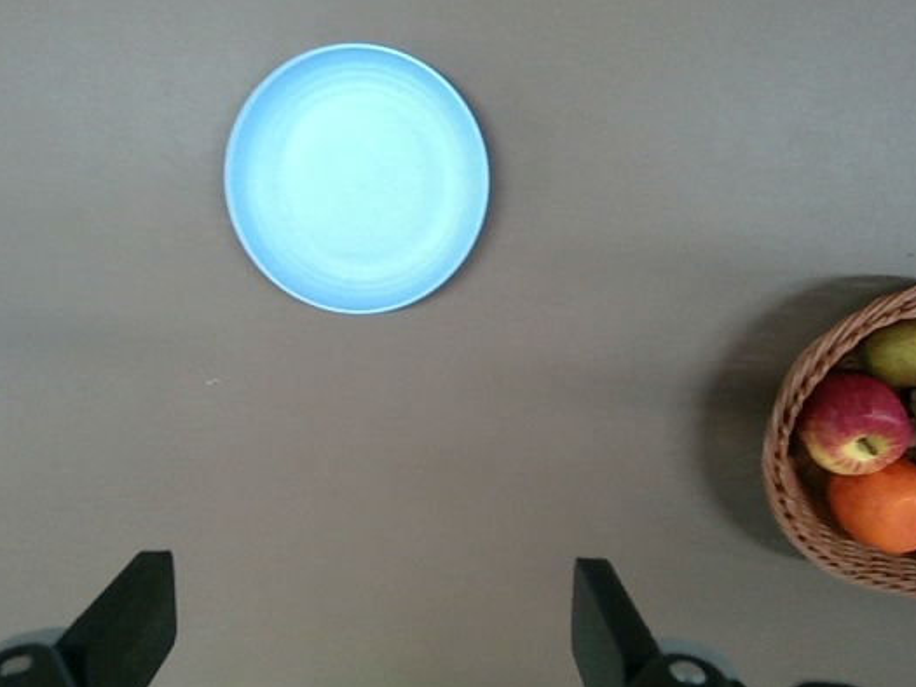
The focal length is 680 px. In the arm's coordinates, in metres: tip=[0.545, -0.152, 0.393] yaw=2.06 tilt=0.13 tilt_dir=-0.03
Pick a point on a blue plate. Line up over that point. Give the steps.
Blue plate: at (355, 154)
Where the gripper would land: (436, 318)
Offset right in the picture ~ -0.060 m
Offset up in the picture ~ 0.130 m
Picture right, in the arm's axes = (cos(yaw), sin(yaw)) = (cos(2.06), sin(2.06)) = (-0.470, 0.883)
Picture up, in the arm's axes = (-sin(yaw), cos(yaw)) = (-0.883, -0.470)
Move = offset right * picture right + offset up * picture up = -0.060 * (-0.470, 0.883) + 0.130 * (-0.883, -0.470) = (-0.087, -0.114) m
Goal = tip + move = (0.545, -0.152) + (-0.087, -0.114) = (0.458, -0.266) m
Distance to move = sqrt((-0.087)**2 + (-0.114)**2) = 0.143 m
Lined up before the move (within 0.02 m)? 0.143 >= 0.02, so no
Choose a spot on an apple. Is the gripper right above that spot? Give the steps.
Apple: at (855, 429)
Where the gripper would land: (436, 318)
Offset right in the picture ~ 0.294 m
Offset up in the picture ~ -0.066 m
Picture right, in the arm's axes = (cos(yaw), sin(yaw)) = (cos(2.06), sin(2.06)) = (-0.470, 0.883)
Picture up, in the arm's axes = (-sin(yaw), cos(yaw)) = (-0.883, -0.470)
Move = offset right * picture right + offset up * picture up = 0.294 * (-0.470, 0.883) + (-0.066) * (-0.883, -0.470) = (-0.080, 0.291) m
Goal = tip + move = (0.545, -0.152) + (-0.080, 0.291) = (0.465, 0.139) m
Distance to move = sqrt((-0.080)**2 + 0.291**2) = 0.302 m
Lined up (within 0.02 m)? 0.302 >= 0.02, so no
